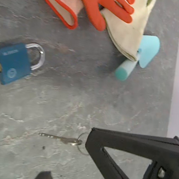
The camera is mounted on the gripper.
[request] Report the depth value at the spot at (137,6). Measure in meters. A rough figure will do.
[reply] 0.47 meters
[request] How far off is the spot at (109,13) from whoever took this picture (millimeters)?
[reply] 393 millimeters
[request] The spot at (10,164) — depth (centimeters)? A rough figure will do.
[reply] 29 centimeters
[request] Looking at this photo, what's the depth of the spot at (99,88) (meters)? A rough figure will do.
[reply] 0.42 meters
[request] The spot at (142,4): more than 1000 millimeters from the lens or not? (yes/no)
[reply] no
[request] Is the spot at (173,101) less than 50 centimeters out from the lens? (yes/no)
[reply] no
